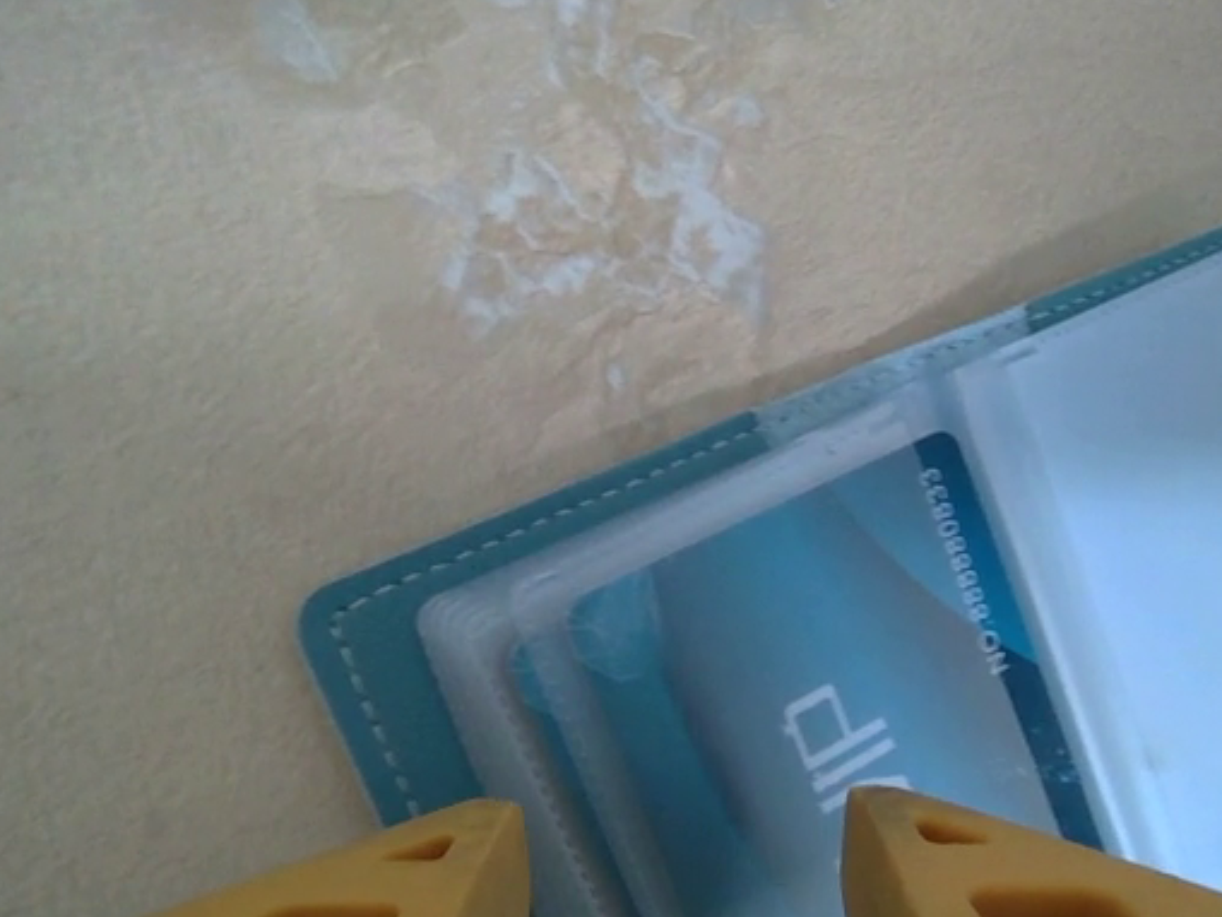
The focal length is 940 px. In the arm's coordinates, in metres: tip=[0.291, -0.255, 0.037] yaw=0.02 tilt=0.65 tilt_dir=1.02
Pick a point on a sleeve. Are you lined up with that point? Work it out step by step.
Sleeve: at (609, 670)
Spot straight below the gripper: (649, 815)
Gap right in the image ≈ -0.005 m
Gap up in the image ≈ 0.016 m
Image right, in the arm's axes = (cos(yaw), sin(yaw)) = (cos(0.02), sin(0.02)) = (1.000, 0.020)
Image up, in the arm's axes = (-sin(yaw), cos(yaw)) = (-0.020, 1.000)
Move = gap right * image right + gap up * image up = -0.005 * (1.000, 0.020) + 0.016 * (-0.020, 1.000) = (-0.005, 0.016) m
Target = tip + move = (0.291, -0.255) + (-0.005, 0.016) = (0.286, -0.239) m
Distance to move = sqrt((-0.005)^2 + 0.016^2) = 0.017 m
Lined up (within 0.02 m)? 0.017 < 0.02, so yes
